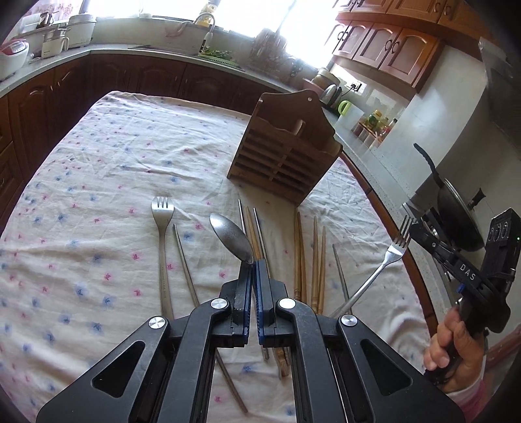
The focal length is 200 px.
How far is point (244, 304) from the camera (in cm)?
7.7
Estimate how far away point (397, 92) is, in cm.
89.1
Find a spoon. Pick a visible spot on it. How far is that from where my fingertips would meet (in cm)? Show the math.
Where the fingertips would meet: at (250, 265), depth ≈ 13.1 cm
Spoon: at (230, 235), depth ≈ 12.3 cm
Forward = object depth − fingertip depth = 12.3 − 13.1 = -0.8 cm
Right of the fingertips ≈ -1.2 cm
Down from the fingertips ≈ -2.1 cm
Total distance = √(forward² + right² + down²) = √((-0.8)² + (-1.2)² + (-2.1)²) = 2.5 cm
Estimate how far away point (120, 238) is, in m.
0.186
